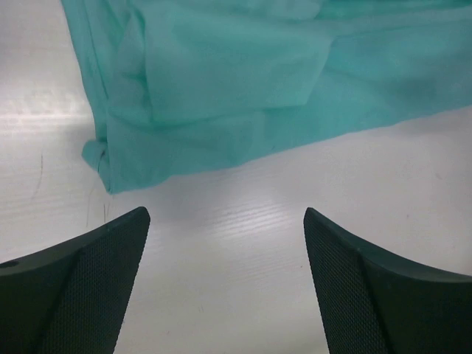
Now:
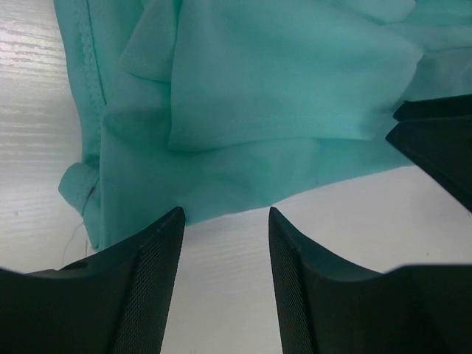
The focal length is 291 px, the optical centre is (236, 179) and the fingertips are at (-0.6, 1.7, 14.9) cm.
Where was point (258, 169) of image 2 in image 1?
[224, 138]
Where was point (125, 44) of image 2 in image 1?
[115, 56]
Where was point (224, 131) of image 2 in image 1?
[191, 110]
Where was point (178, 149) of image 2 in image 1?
[160, 124]
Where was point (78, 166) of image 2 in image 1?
[92, 142]
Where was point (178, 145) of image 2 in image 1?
[160, 121]
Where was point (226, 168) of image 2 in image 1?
[199, 138]
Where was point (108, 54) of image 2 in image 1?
[106, 69]
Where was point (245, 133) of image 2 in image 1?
[207, 110]
